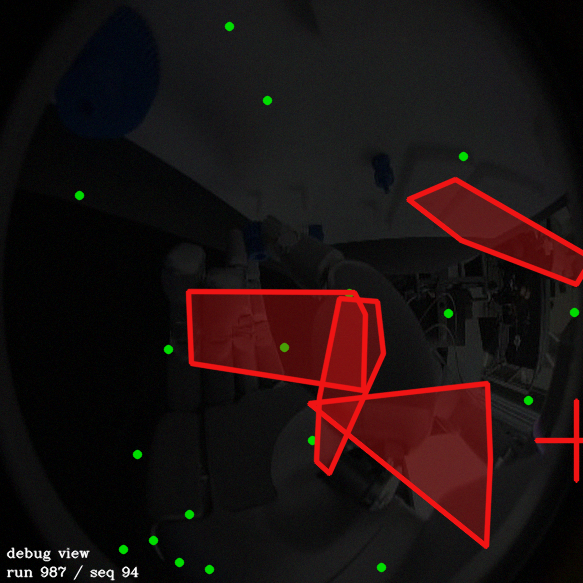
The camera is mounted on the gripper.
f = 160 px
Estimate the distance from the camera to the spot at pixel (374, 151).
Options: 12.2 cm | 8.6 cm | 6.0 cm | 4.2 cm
8.6 cm
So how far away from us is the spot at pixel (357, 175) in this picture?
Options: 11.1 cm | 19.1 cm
11.1 cm
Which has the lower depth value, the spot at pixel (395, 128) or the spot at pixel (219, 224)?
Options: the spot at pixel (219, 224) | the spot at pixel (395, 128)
the spot at pixel (395, 128)
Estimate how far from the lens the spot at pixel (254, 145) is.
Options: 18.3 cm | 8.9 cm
8.9 cm
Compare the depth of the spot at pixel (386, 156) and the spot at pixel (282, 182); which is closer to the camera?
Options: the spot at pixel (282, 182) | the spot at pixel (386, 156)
the spot at pixel (386, 156)
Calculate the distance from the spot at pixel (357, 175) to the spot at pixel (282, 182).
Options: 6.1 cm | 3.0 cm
6.1 cm
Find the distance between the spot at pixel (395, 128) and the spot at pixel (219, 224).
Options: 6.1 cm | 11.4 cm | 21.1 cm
21.1 cm
